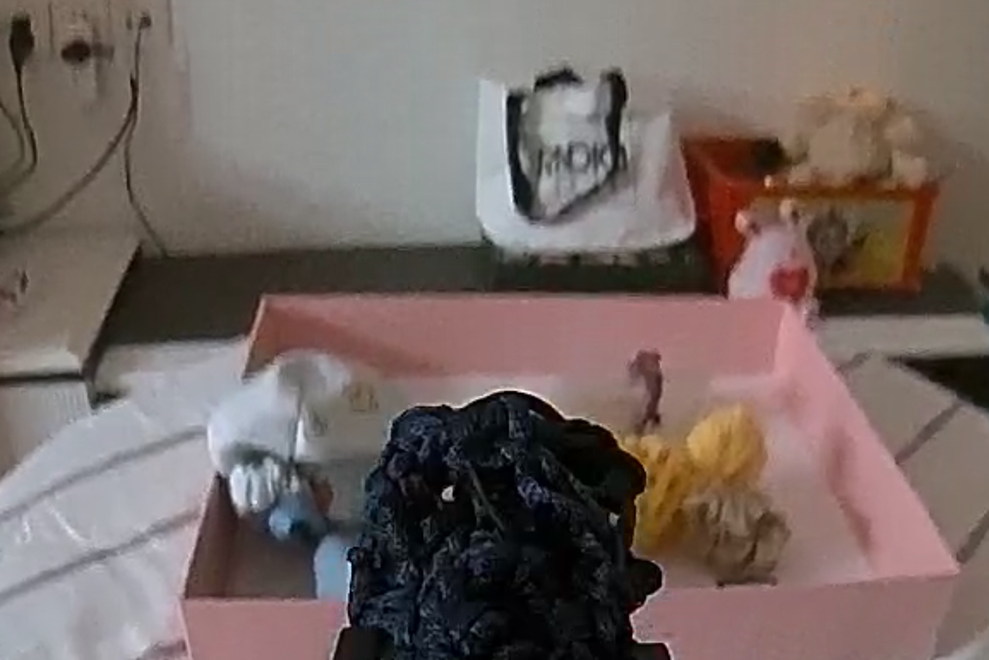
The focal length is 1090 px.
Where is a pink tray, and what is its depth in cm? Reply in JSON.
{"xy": [876, 614], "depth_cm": 44.8}
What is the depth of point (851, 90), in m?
1.65
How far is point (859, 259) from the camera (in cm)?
157.9
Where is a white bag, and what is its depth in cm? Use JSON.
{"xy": [580, 165], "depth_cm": 151.8}
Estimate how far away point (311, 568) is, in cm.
49.2
